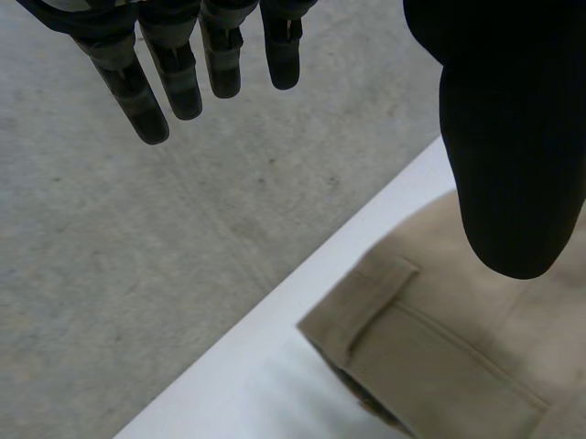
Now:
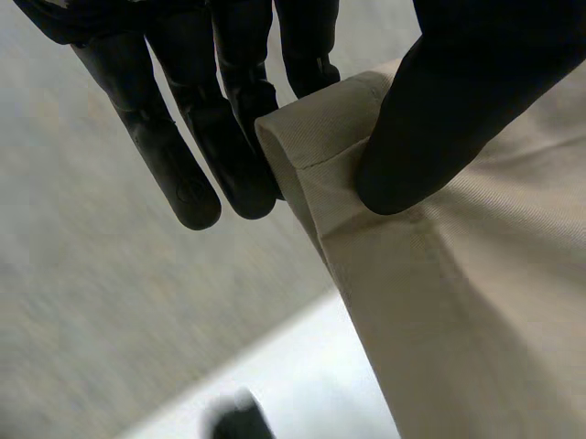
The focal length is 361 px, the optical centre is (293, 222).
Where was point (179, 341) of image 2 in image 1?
[54, 420]
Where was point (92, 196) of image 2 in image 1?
out of view
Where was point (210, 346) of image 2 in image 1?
[93, 416]
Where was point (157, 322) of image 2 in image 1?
[20, 404]
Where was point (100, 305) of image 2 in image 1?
out of view
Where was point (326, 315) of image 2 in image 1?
[220, 358]
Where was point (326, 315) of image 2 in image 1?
[220, 357]
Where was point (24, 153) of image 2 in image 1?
out of view
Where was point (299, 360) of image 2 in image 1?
[190, 416]
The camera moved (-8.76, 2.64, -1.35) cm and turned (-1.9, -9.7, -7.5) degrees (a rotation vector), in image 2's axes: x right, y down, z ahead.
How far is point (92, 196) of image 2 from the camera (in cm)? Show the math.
Match in image 1: out of view, so can't triangulate
Depth ≈ 49.0 cm
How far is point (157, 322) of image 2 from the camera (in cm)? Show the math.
Match in image 1: (20, 404)
Lens distortion: small
Without the rotation = (20, 404) rotated by (1.9, 9.7, 7.5) degrees = (91, 342)
Parallax in x = 91 - 157 = -66 px
Pixels from centre = 91 - 293 = -202 px
Depth = (focal length * move right - pixels from centre * move ahead) / parallax = (361 * (-8.76) - (-202) * (-1.35)) / (-66) = (-3162.36 - 272.7) / (-66) = -3435.06 / (-66) = 52.0 cm
